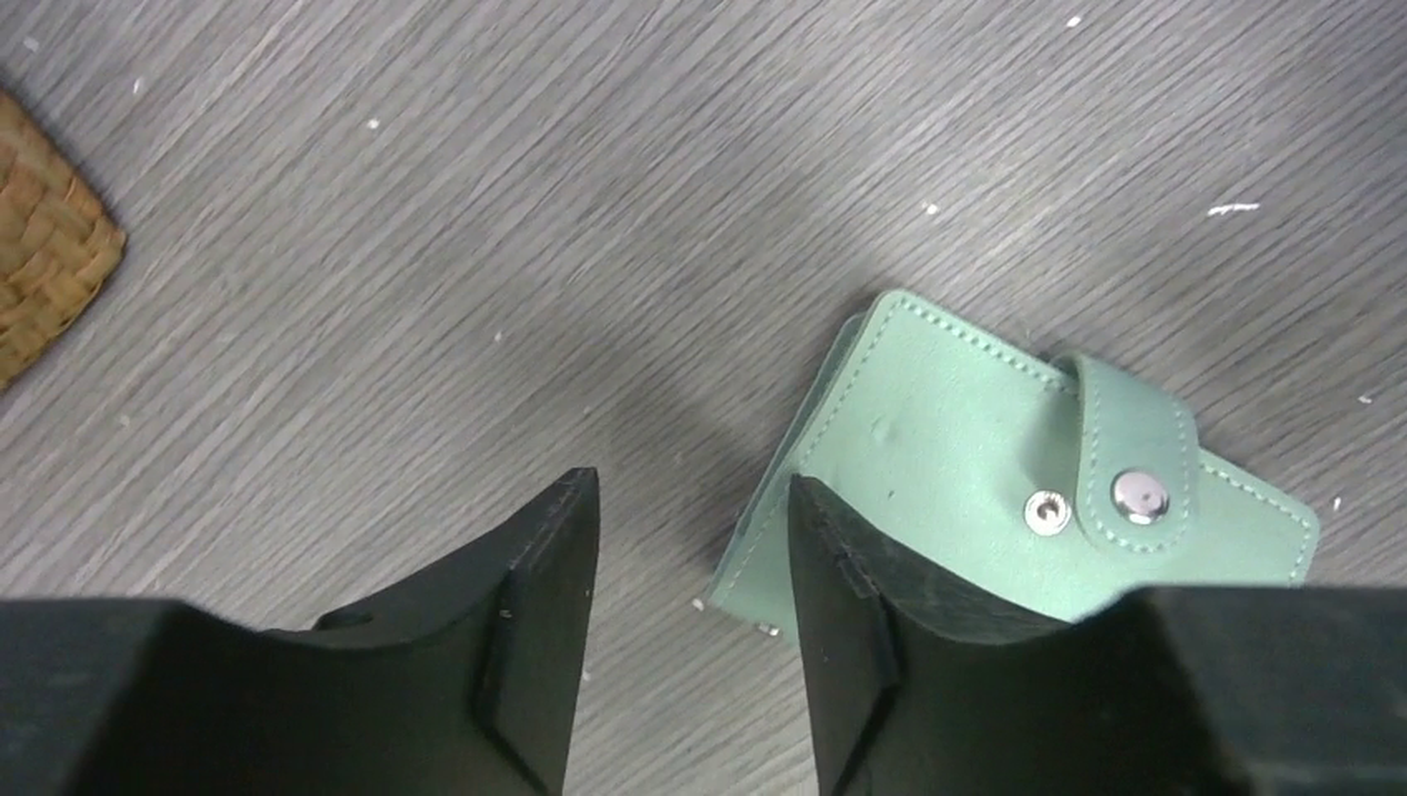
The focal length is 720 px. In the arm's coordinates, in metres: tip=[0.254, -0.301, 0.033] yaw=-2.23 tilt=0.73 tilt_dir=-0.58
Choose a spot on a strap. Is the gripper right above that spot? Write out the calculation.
Strap: pixel (1129, 440)
Where the gripper would land: (694, 468)
Error right in the picture ≈ 0.084 m
Error up in the picture ≈ 0.013 m
Picture right, in the arm's axes = (cos(yaw), sin(yaw)) = (cos(-2.23), sin(-2.23)) = (-0.612, -0.790)
Picture up, in the arm's axes = (-sin(yaw), cos(yaw)) = (0.790, -0.612)
Move = error right × picture right + error up × picture up = 0.084 × (-0.612, -0.790) + 0.013 × (0.790, -0.612) = (-0.041, -0.074) m
Target = tip + move = (0.254, -0.301) + (-0.041, -0.074) = (0.213, -0.375) m
Distance to move = √((-0.041)² + (-0.074)²) = 0.085 m
Lined up (within 0.02 m)? 0.085 ≥ 0.02, so no
